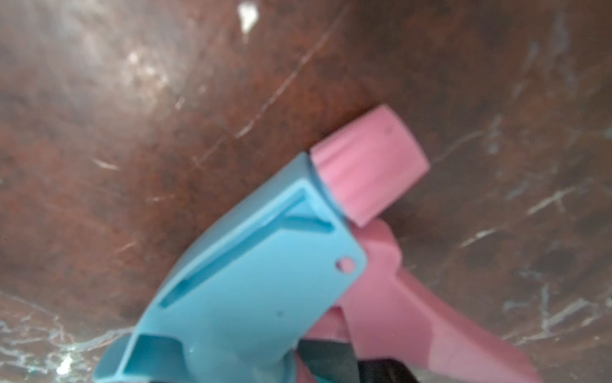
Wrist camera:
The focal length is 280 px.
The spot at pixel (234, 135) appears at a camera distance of 5 cm.
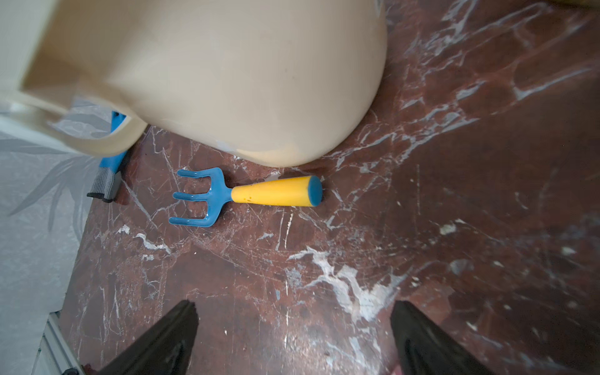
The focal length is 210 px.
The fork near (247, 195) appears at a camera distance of 22 cm.
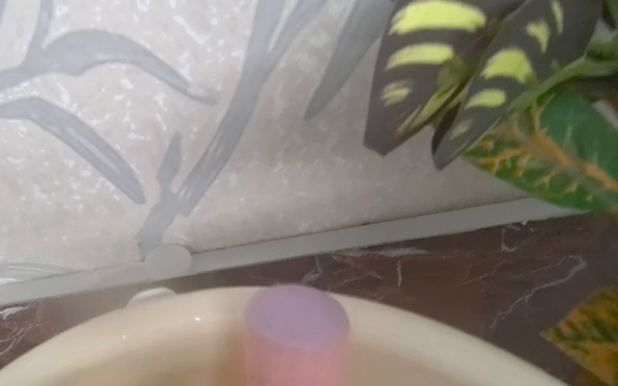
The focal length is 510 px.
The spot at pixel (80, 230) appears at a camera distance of 38 cm.
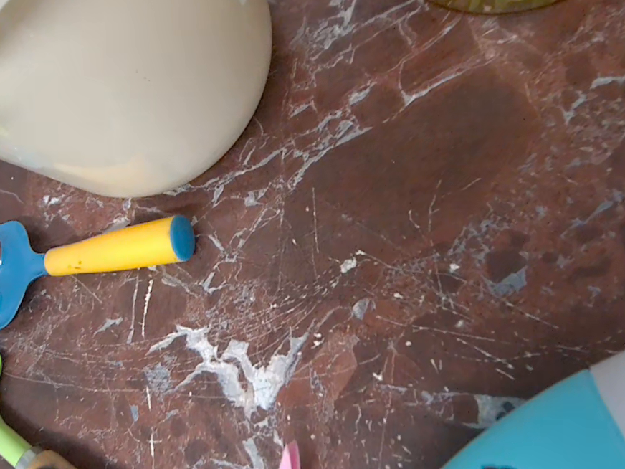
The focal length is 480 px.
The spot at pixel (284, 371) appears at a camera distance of 26 cm.
